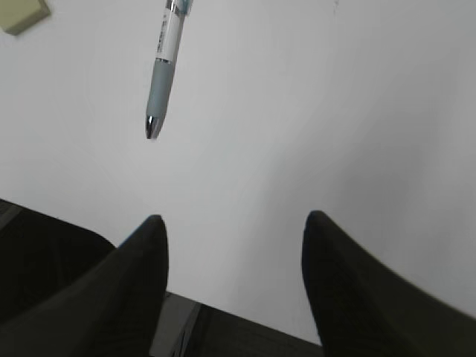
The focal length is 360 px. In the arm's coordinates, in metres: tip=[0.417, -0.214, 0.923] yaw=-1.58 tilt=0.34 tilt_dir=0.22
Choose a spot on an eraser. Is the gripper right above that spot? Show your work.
Eraser: at (18, 14)
Where the gripper would land: (247, 182)
Gap right in the image ≈ -0.153 m
Gap up in the image ≈ 0.114 m
Image right, in the arm's axes = (cos(yaw), sin(yaw)) = (cos(-1.58), sin(-1.58)) = (-0.009, -1.000)
Image up, in the arm's axes = (-sin(yaw), cos(yaw)) = (1.000, -0.009)
Move = gap right · image right + gap up · image up = -0.153 · (-0.009, -1.000) + 0.114 · (1.000, -0.009) = (0.115, 0.152) m
Target = tip + move = (0.417, -0.214) + (0.115, 0.152) = (0.532, -0.062) m
Length of the move = √(0.115² + 0.152²) = 0.191 m
Lined up (within 0.02 m)? 0.191 ≥ 0.02, so no
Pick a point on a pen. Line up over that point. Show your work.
Pen: at (159, 85)
Where the gripper would land: (247, 182)
Gap right in the image ≈ -0.059 m
Gap up in the image ≈ 0.067 m
Image right, in the arm's axes = (cos(yaw), sin(yaw)) = (cos(-1.58), sin(-1.58)) = (-0.009, -1.000)
Image up, in the arm's axes = (-sin(yaw), cos(yaw)) = (1.000, -0.009)
Move = gap right · image right + gap up · image up = -0.059 · (-0.009, -1.000) + 0.067 · (1.000, -0.009) = (0.068, 0.058) m
Target = tip + move = (0.417, -0.214) + (0.068, 0.058) = (0.485, -0.156) m
Length of the move = √(0.068² + 0.058²) = 0.089 m
Already lined up (within 0.02 m)? 0.089 ≥ 0.02, so no
